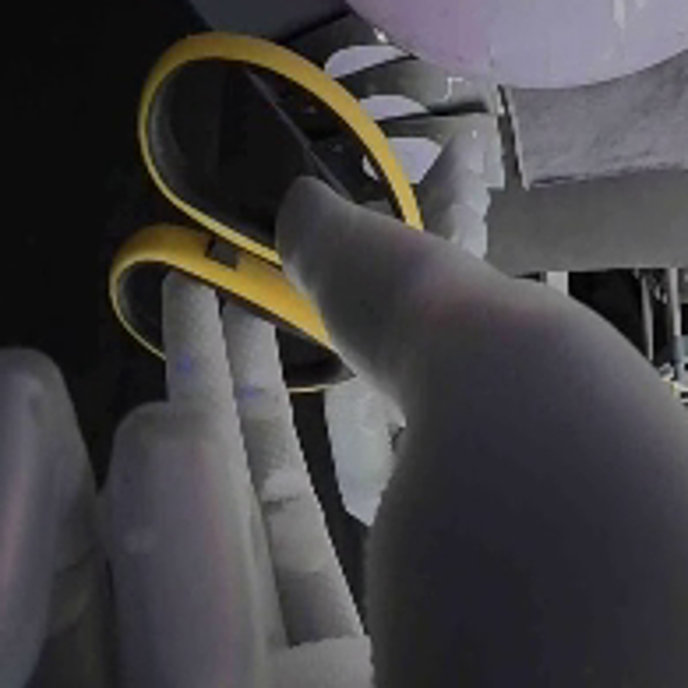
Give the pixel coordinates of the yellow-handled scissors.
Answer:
(231, 149)

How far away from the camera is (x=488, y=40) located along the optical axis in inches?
4.45

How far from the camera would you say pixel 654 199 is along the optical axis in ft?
1.434

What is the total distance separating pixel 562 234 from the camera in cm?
54.0

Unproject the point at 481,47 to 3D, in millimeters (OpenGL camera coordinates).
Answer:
(36, 65, -116)

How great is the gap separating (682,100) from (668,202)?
0.155 meters

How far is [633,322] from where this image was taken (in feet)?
5.433

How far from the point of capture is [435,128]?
0.385 m

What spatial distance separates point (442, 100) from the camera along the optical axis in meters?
0.358

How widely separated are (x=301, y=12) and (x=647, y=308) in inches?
66.44

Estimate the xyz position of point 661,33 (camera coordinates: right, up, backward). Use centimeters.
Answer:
(8.0, 6.7, -9.7)

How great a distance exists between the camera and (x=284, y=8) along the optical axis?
11.53 inches

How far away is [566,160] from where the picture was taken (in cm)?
41.2
